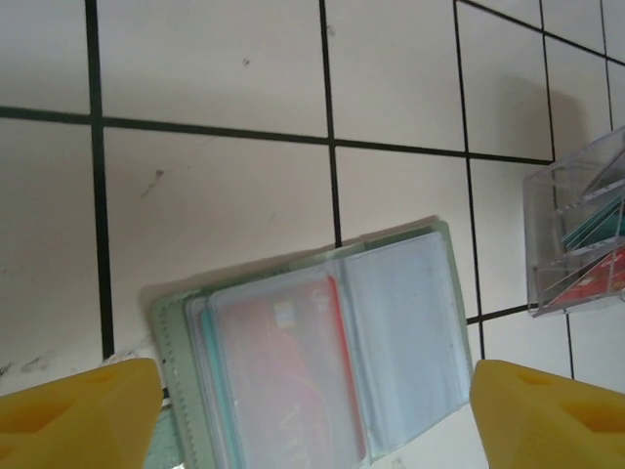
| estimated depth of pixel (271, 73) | 17.1 centimetres |
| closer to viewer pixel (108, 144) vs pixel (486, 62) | Pixel (108, 144) |
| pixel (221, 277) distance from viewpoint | 15.5 centimetres |
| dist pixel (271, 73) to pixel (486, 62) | 16.0 centimetres |
